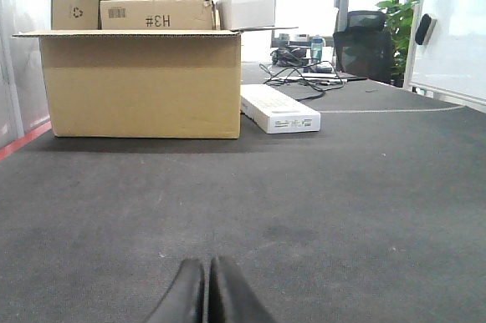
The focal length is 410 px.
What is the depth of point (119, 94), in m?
0.938
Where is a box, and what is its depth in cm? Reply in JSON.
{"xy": [139, 83], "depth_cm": 92.6}
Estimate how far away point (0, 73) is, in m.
0.977
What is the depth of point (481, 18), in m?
1.280
